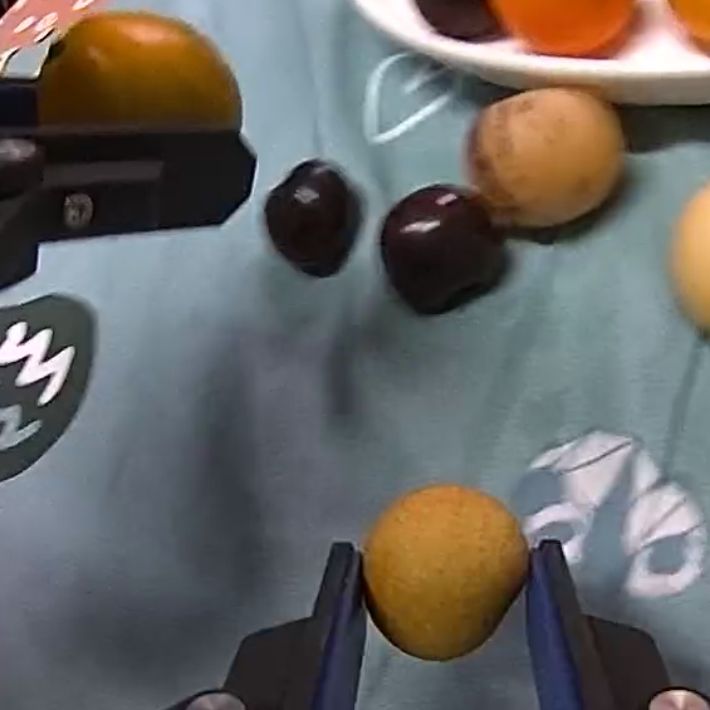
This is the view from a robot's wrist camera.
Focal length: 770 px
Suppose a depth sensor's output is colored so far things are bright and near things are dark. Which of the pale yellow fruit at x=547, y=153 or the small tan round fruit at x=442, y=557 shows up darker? the small tan round fruit
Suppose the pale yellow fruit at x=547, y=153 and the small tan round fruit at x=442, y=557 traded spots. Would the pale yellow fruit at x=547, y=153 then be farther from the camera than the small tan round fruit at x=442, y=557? no
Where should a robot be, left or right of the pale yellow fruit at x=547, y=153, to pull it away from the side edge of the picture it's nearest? left
